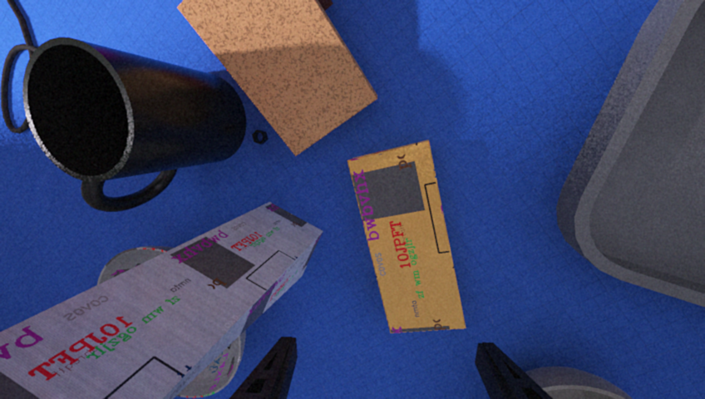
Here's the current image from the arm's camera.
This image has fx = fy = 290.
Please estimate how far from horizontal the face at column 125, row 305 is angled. 90 degrees
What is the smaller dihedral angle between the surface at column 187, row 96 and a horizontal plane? 90 degrees
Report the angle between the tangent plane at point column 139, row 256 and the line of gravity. 31 degrees
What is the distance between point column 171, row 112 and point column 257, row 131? 7cm
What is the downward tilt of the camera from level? 71 degrees
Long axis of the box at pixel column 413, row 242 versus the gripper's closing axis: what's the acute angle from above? 75 degrees
